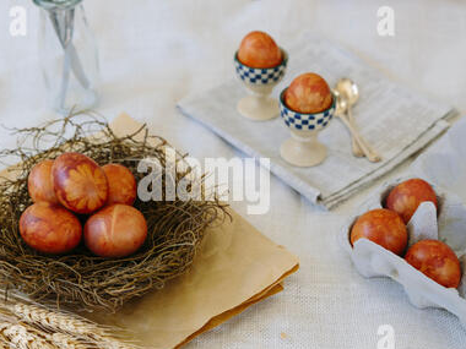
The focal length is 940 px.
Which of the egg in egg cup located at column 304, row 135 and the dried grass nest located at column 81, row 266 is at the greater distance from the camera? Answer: The egg in egg cup sits farther back.
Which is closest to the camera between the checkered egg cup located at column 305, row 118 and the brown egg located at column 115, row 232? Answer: the brown egg
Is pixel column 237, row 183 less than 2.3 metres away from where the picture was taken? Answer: yes
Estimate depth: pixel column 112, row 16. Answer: Approximately 1.204 metres.
